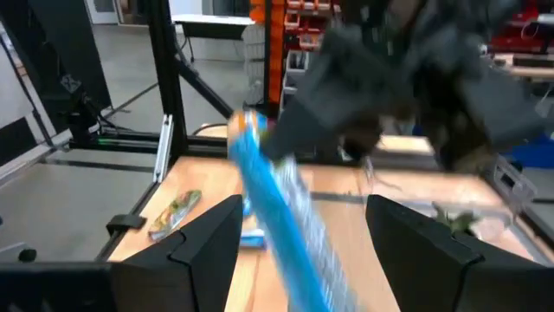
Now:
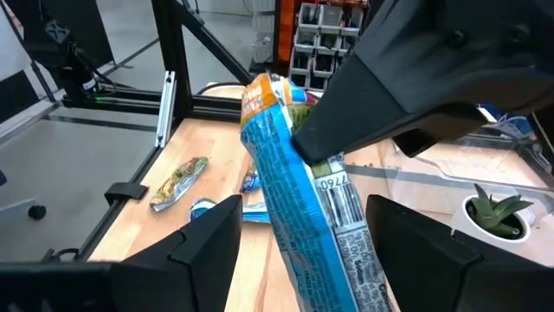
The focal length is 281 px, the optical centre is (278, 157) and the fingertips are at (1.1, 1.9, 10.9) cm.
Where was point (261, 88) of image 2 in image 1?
[238, 120]
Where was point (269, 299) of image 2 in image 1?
[257, 311]
